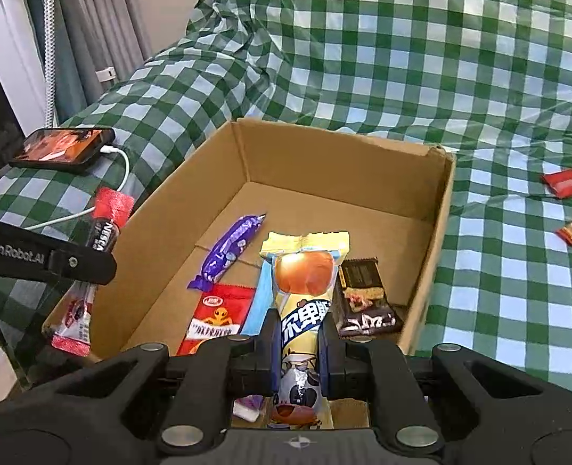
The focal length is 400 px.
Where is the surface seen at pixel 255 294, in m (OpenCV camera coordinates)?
(-0.032, 0.064, 0.405)

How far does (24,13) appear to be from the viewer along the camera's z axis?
0.767m

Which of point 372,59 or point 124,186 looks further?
point 372,59

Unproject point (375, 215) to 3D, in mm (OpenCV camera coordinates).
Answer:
(110, -20, 479)

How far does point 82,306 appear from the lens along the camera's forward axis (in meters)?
0.211

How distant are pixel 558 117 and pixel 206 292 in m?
0.603

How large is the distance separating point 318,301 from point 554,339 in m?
0.353

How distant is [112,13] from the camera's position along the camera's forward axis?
87.8 cm

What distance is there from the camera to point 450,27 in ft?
1.839

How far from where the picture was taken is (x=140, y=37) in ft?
3.289

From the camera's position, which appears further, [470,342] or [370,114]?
[370,114]

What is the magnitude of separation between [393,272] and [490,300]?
11.7cm

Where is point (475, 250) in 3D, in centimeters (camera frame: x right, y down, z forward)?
(23.1, 2.3, 44.9)

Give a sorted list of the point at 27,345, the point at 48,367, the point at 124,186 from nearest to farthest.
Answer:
1. the point at 27,345
2. the point at 48,367
3. the point at 124,186

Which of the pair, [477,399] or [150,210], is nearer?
[477,399]

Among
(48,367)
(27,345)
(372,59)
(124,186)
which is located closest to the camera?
(27,345)

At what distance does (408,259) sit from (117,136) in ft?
1.275

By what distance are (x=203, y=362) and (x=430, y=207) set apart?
1.337 feet

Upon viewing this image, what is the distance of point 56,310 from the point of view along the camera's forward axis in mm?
306

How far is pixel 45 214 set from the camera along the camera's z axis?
0.382 m

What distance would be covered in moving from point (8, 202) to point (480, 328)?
545mm

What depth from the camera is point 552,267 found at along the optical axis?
1.334 ft

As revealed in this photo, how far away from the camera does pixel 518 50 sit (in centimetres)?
52.5
